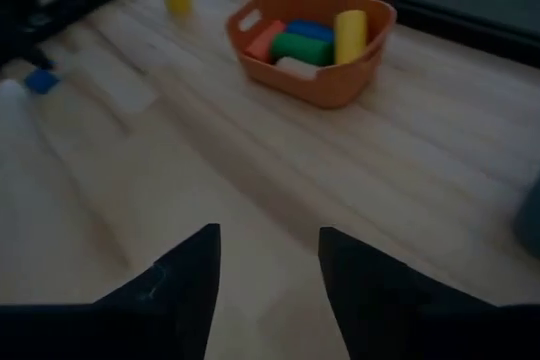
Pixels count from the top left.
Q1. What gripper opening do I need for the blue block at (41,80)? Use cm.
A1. 3.6cm

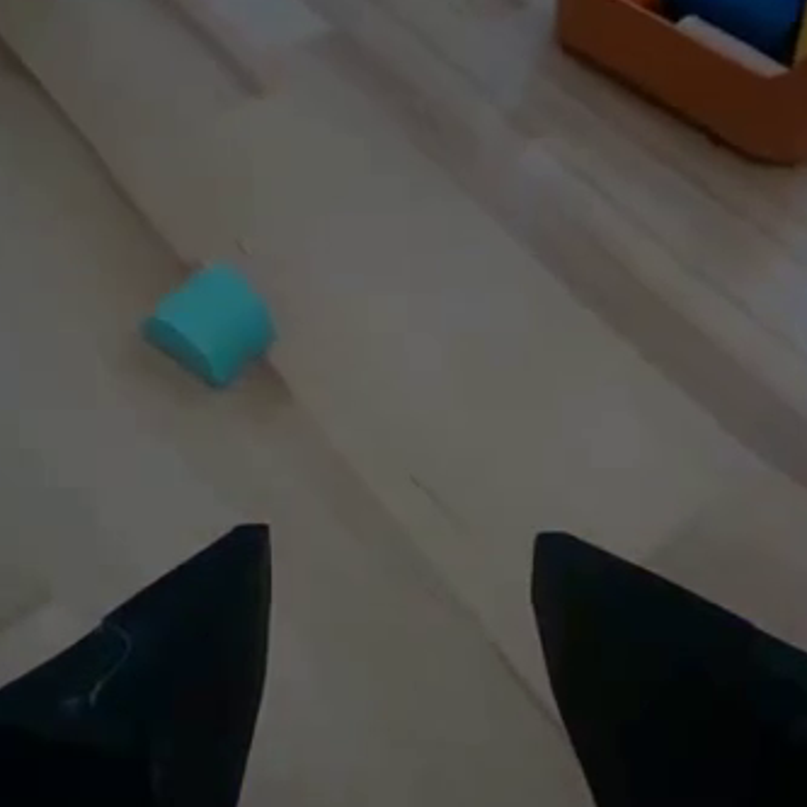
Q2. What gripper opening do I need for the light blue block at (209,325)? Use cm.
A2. 3.3cm

